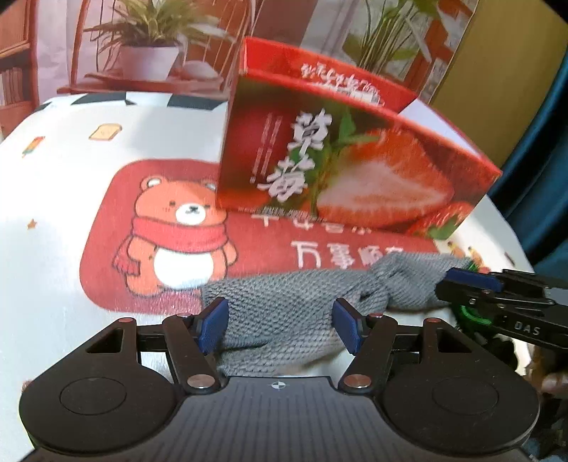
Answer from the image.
camera-to-pixel (x=133, y=402) distance:
5 cm
strawberry box position in the image:
(x=355, y=171)
